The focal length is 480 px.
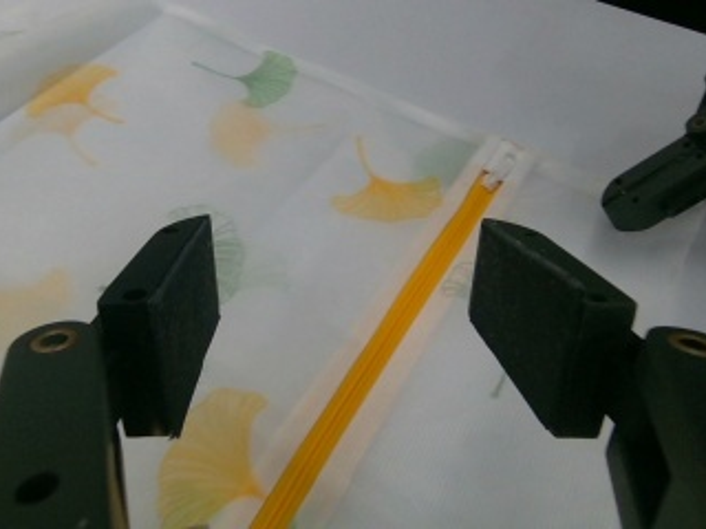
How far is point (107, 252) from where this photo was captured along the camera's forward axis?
19.7cm

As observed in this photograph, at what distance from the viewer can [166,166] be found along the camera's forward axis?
0.744 feet

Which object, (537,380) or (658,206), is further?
(658,206)

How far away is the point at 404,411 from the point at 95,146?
0.646 feet

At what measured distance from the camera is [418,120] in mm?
267

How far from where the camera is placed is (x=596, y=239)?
22.9cm

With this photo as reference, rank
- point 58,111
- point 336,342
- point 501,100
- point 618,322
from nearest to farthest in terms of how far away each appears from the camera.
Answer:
point 618,322 < point 336,342 < point 58,111 < point 501,100

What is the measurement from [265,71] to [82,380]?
255mm

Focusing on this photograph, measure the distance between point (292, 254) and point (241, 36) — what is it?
17.8cm

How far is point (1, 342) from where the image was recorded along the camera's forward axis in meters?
0.170

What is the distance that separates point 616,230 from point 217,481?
20.4 cm

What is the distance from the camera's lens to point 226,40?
29.7cm

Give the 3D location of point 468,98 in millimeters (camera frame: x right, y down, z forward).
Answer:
(67, -97, 285)

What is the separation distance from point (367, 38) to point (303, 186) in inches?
5.71

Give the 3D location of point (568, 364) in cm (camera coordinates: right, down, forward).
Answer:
(3.6, 1.7, 8.3)

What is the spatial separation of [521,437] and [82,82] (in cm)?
28.5

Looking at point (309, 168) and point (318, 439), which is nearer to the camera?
point (318, 439)

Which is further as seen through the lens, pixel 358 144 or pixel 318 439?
pixel 358 144

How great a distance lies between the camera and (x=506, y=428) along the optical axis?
0.560 ft

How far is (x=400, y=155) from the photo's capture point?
24.7 centimetres

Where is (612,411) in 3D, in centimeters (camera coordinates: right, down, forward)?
(4.2, 2.4, 8.1)

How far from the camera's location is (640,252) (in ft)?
0.745

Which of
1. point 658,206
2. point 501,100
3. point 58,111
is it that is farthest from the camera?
point 501,100
